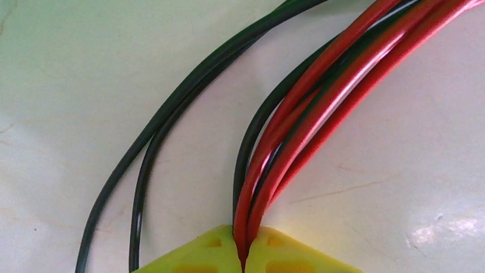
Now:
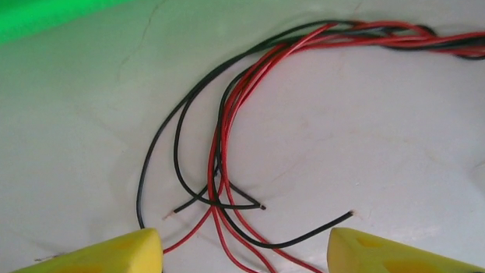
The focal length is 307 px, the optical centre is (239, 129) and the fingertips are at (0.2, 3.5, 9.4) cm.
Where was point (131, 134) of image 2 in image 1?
[47, 204]
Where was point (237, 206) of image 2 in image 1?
out of view
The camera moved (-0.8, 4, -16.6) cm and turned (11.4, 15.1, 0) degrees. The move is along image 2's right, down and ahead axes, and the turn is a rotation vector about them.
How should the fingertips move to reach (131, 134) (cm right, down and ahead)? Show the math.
In image 1: (47, 204)
Lens distortion: small
Corrected for the turn = (47, 204) rotated by (-11.4, -15.1, 0) degrees = (-118, 304)
Disparity in x = -118 - 131 = -249 px
Pixels from centre = -118 - 239 = -357 px
Depth = (focal length * move right - pixels from centre * move ahead) / disparity = (307 * (-0.8) - (-357) * (-16.6)) / (-249) = (-245.6 - 5926.2) / (-249) = -6171.8 / (-249) = 24.8 cm
Right of the camera = (x - centre x) * depth / focal length = (131 - 239) * 24.8 / 307 = -8.7 cm
Down from the camera = (y - centre y) * depth / focal length = (134 - 129) * 24.8 / 307 = 0.4 cm
Offset = (right, down, depth) - fingertips = (-8.7, 0.4, 24.8) - (0.2, 3.5, 9.4) = (-8.9, -3.1, 15.4) cm
Between the fingers? no
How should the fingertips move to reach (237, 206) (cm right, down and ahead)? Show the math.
In image 1: out of view, so can't triangulate
Estimated depth: about 24.0 cm
Right of the camera = (x - centre x) * depth / focal length = (237 - 239) * 24.0 / 307 = -0.2 cm
Down from the camera = (y - centre y) * depth / focal length = (206 - 129) * 24.0 / 307 = 6.0 cm
Offset = (right, down, depth) - fingertips = (-0.2, 6.0, 24.0) - (0.2, 3.5, 9.4) = (-0.4, 2.5, 14.6) cm
Between the fingers? no
